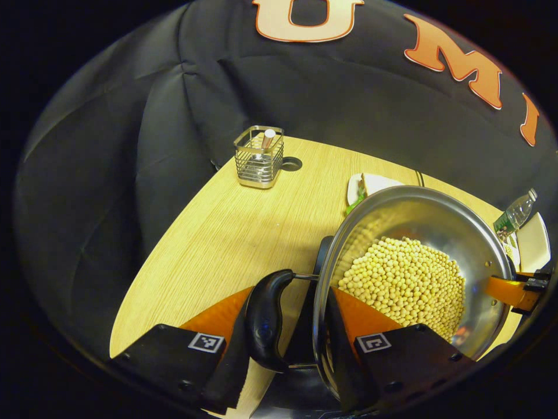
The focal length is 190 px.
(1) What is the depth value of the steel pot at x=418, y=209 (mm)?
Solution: about 169 mm
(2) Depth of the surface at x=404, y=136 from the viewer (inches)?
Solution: about 14.9 in
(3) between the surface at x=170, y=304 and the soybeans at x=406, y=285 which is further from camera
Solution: the surface at x=170, y=304
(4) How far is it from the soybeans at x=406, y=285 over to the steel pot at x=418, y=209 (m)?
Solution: about 0.097 m
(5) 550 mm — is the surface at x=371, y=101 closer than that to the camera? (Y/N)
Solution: Y
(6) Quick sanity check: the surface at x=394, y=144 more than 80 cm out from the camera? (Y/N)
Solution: N
